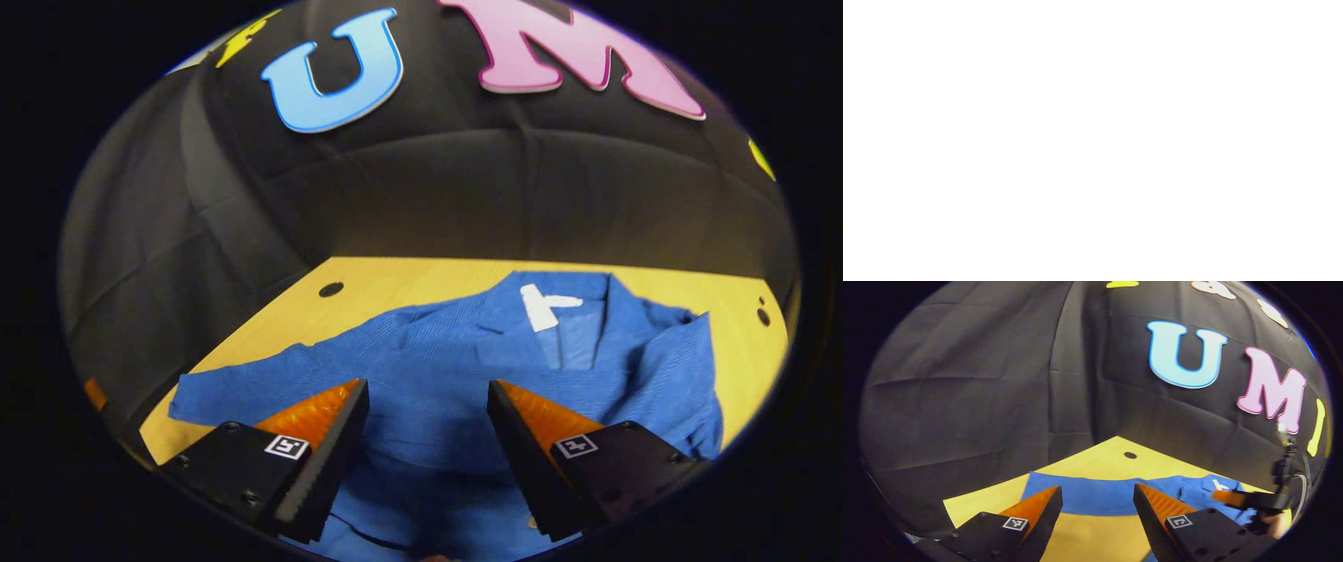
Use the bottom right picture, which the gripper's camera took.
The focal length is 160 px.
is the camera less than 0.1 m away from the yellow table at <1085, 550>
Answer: no
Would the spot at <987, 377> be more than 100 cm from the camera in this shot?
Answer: no
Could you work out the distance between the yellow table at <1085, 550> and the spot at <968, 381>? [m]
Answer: Close to 0.760 m.
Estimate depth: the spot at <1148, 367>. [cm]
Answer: Maybe 60.0 cm.
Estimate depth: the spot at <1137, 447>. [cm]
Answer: It's about 67.6 cm away.
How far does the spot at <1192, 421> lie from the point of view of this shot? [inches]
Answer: About 21.3 in from the camera.
